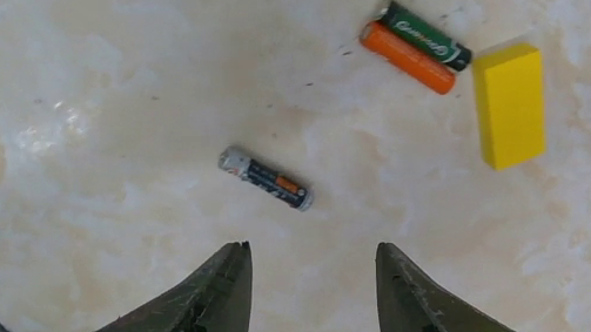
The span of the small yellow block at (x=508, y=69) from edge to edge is 28 millimeters.
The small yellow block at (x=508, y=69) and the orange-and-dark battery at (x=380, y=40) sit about 56 millimeters from each other.
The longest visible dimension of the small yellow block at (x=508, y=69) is 51 millimeters.
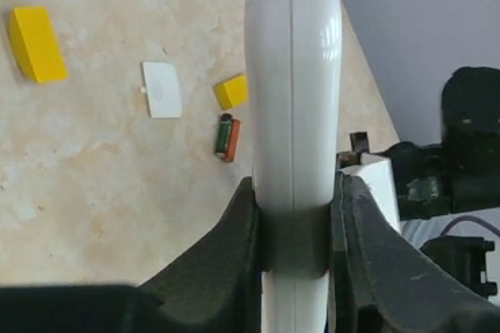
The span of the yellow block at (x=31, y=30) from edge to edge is 28 millimeters.
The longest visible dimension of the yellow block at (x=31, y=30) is 53 millimeters.
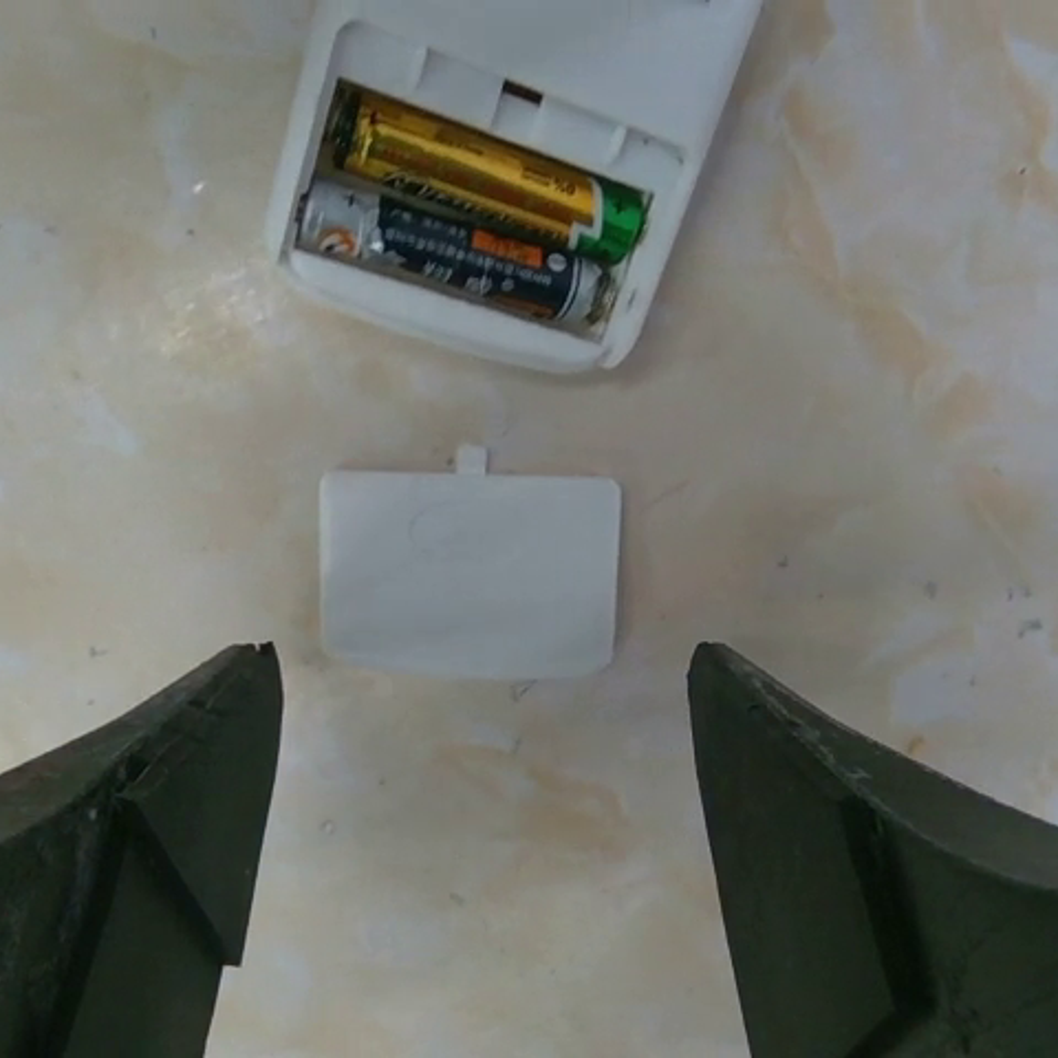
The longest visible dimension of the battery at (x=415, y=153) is 45 millimeters.
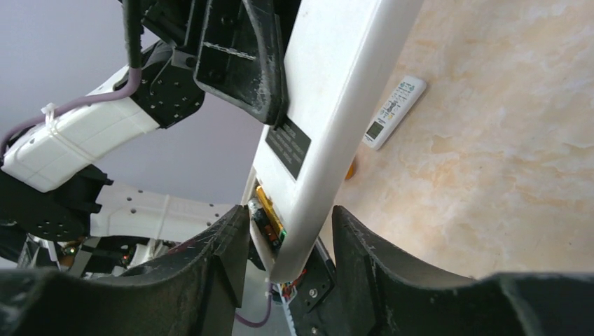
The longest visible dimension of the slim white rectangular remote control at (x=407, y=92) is 130 millimeters.
